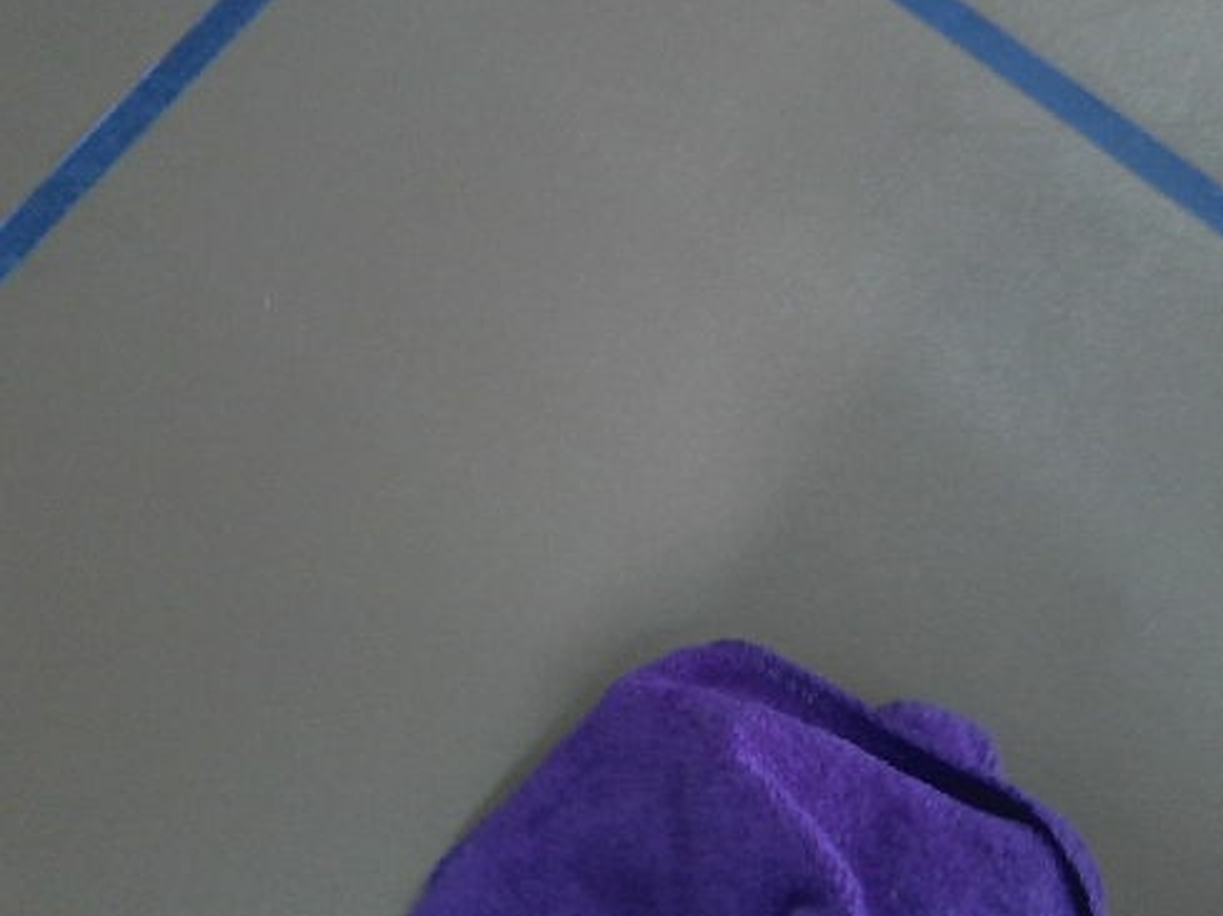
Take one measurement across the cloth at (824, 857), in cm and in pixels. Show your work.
Actual size ≈ 13.1 cm
Endpoints: (448, 857), (1086, 857)
Size in pixels = 1086 − 448 = 638 px
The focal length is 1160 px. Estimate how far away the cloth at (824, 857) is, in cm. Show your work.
Distance = focal length × actual size / size in pixels = 1160 × 13.1 / 638 = 23.8 cm
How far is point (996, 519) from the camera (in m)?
0.259
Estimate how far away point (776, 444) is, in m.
0.261
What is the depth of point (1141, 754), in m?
0.251
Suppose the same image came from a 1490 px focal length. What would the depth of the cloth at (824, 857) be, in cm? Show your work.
Distance = focal length × actual size / size in pixels = 1490 × 13.1 / 638 = 30.6 cm
